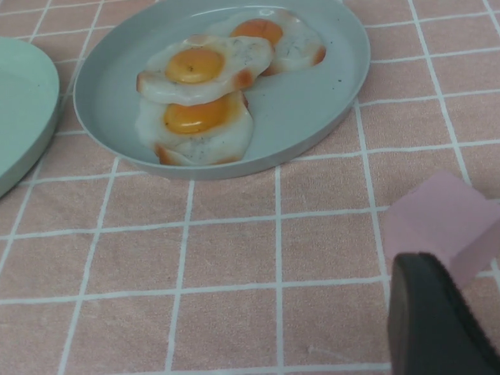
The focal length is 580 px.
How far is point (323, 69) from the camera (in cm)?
36.9
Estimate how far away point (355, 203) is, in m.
0.292
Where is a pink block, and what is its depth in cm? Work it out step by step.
Pixel: (444, 222)
Edge pixels: (393, 204), (498, 249)
Size in pixels = √((498 − 393)² + (249 − 204)²) = 114 px
Real size ≈ 4.9 cm
Distance from the camera = focal length × real size / size in pixels = 580 × 4.9 / 114 = 24.9 cm
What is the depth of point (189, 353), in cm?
24.9
